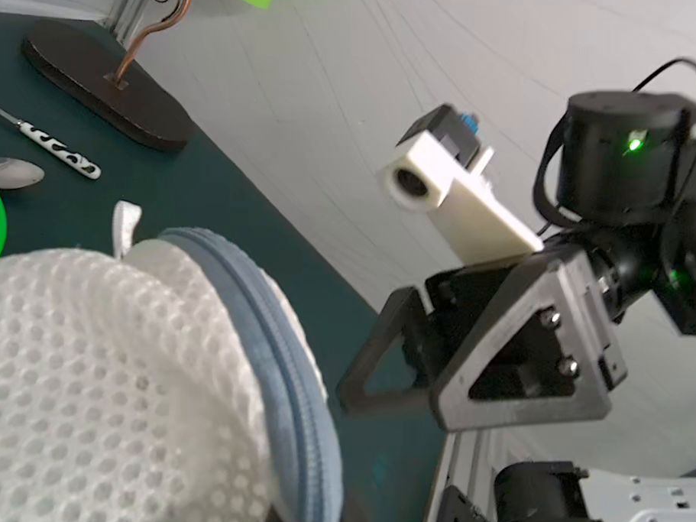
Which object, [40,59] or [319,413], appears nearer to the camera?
[319,413]

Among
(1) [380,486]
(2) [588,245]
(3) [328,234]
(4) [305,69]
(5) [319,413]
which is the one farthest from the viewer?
(3) [328,234]

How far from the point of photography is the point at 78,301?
9.8 cm

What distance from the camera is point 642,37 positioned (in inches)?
22.79

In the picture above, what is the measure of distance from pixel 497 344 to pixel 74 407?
0.18m

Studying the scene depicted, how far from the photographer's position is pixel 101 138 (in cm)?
56.1

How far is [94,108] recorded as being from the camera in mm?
578

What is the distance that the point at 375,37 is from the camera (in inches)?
26.39

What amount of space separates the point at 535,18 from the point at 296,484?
2.121 ft

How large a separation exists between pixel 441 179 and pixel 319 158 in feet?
1.71

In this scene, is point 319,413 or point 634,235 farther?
point 634,235

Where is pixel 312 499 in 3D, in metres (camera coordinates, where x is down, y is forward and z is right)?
(0.033, 0.080, -0.006)

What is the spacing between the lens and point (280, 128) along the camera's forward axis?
750 mm

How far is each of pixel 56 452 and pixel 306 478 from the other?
4.2 centimetres

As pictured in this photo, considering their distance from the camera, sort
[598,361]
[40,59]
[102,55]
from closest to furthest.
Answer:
[598,361] < [40,59] < [102,55]

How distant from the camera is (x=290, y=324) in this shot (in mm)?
90

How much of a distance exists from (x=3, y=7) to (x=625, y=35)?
74.1 centimetres

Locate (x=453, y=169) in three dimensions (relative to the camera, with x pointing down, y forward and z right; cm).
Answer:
(-4.1, 24.5, 4.9)

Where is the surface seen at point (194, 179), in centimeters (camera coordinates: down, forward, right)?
(-9.7, 63.3, -19.5)

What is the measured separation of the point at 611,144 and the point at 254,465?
23.7 centimetres

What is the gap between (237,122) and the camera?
2.528 feet

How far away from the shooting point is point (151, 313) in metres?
0.10

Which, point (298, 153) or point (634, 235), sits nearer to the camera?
point (634, 235)
